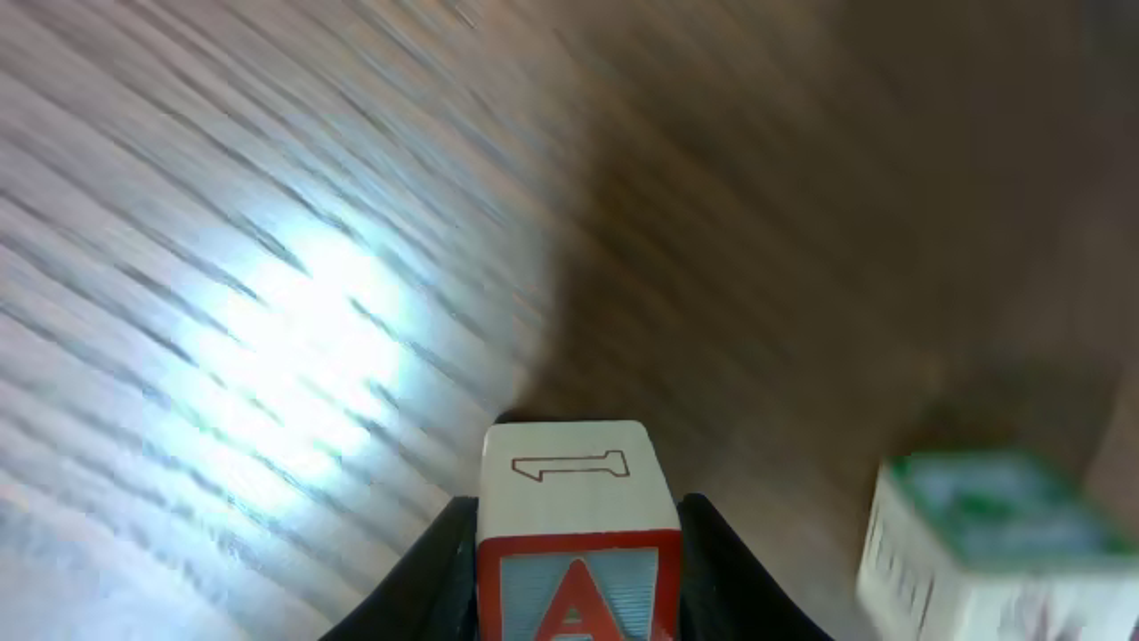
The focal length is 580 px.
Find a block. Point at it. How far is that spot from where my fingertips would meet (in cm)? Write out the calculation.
Where the fingertips would meet: at (568, 525), depth ~ 9.5 cm
Block: at (579, 522), depth ~ 7.8 cm
Forward = object depth - fingertip depth = 7.8 - 9.5 = -1.7 cm
Right of the fingertips ~ 0.2 cm
Down from the fingertips ~ -0.6 cm
Straight-line distance = sqrt(forward**2 + right**2 + down**2) = sqrt((-1.7)**2 + 0.2**2 + (-0.6)**2) = 1.8 cm
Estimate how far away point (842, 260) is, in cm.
10.0
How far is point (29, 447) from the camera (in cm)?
11.3
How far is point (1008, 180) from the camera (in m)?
0.095
